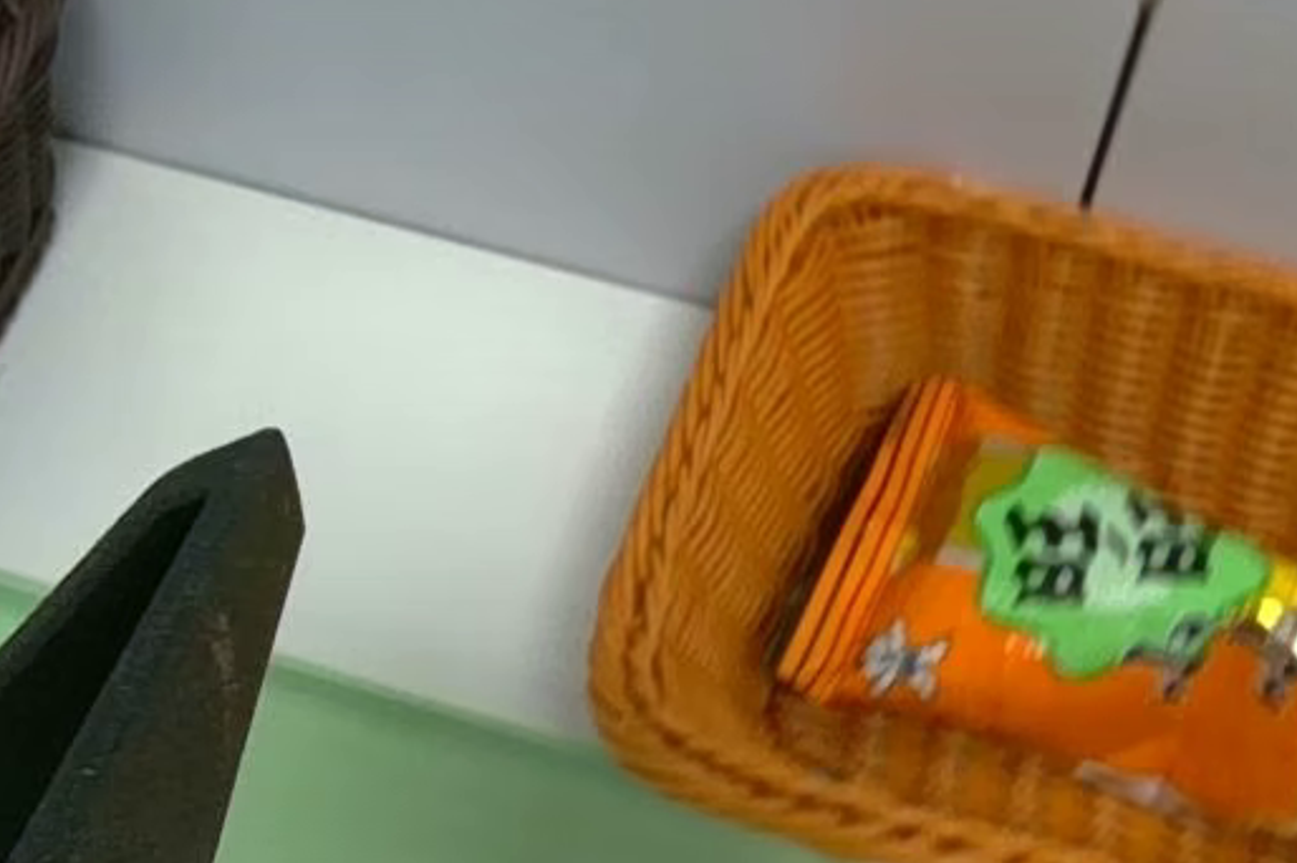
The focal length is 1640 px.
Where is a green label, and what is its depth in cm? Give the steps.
Location: (1124, 579)
Opposite edges: (975, 515), (1210, 637)
Apparent size = sqrt((1210 - 975)**2 + (637 - 515)**2) = 265 px
Physical size ~ 6.8 cm
Distance = focal length * physical size / apparent size = 1640 * 6.8 / 265 = 42.1 cm
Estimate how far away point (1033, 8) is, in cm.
40.8
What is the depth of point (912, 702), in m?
0.426
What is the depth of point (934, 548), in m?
0.437
